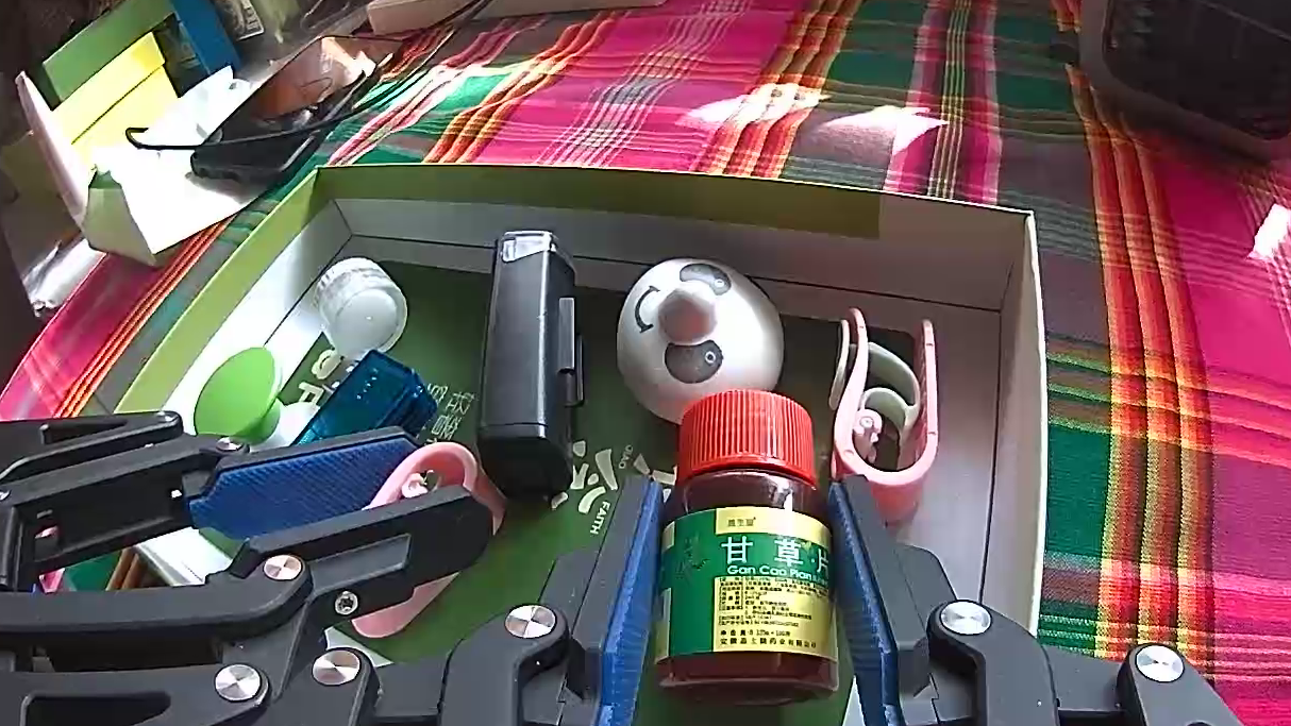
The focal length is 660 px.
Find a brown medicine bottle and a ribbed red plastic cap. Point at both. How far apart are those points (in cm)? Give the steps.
Brown medicine bottle: at (745, 546), depth: about 10.1 cm
Ribbed red plastic cap: at (734, 426), depth: about 11.7 cm
Offset in the image plane: about 1.8 cm
Depth offset = 11.7 - 10.1 = 1.6 cm
Total distance = sqrt(offset in the image plane^2 + depth offset^2) = sqrt(1.8^2 + 1.6^2) = 2.4 cm
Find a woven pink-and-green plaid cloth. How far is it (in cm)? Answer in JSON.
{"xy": [1236, 378], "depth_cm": 14.8}
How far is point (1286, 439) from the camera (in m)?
0.132
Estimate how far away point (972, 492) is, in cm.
13.6
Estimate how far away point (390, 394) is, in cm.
15.3
